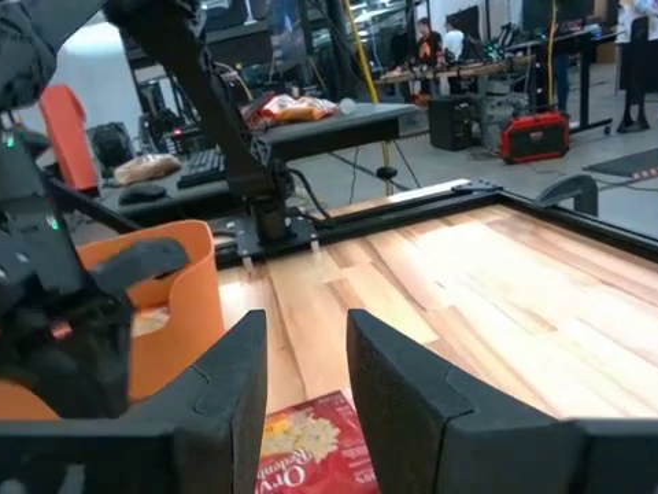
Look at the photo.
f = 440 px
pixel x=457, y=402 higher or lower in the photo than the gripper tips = Lower
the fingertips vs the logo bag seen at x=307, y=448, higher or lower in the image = Higher
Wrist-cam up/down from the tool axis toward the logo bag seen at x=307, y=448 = Down
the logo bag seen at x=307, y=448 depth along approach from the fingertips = 0.155 m
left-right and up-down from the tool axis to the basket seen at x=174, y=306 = 0.093 m to the left, then 0.125 m down
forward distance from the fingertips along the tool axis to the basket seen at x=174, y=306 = 0.244 m
